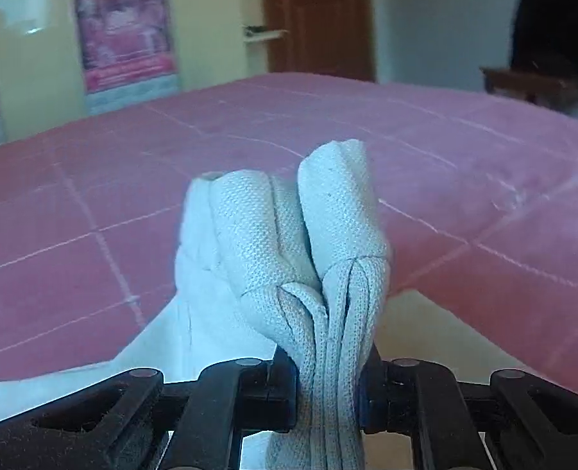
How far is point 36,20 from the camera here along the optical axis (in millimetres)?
1468

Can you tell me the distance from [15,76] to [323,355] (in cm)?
182.1

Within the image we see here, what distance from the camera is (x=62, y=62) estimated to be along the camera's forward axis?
158.9 cm

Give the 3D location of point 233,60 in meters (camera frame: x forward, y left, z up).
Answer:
(2.000, 0.250, 0.757)

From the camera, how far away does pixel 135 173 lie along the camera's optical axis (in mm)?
720

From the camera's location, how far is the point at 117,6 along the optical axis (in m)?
1.628

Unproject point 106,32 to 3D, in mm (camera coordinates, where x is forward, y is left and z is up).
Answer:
(1649, 711, 769)

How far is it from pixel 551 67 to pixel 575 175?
1.697m

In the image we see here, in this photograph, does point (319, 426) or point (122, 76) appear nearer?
point (319, 426)

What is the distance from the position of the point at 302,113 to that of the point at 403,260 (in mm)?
565

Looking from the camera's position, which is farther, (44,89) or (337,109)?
(44,89)

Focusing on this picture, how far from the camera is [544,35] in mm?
1911

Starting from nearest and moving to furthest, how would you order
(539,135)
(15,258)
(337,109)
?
1. (15,258)
2. (539,135)
3. (337,109)

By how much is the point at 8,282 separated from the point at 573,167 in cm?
72.3

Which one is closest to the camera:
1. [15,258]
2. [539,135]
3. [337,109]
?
[15,258]

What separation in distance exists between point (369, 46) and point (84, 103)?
197.0 cm

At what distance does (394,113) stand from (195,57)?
4.269 ft

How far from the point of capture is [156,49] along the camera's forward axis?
178.6cm

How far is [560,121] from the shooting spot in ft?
2.462

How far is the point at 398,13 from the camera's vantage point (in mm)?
2830

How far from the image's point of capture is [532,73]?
1911 mm

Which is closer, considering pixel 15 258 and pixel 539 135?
pixel 15 258

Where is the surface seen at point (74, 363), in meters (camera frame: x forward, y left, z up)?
(0.356, 0.175, -0.104)
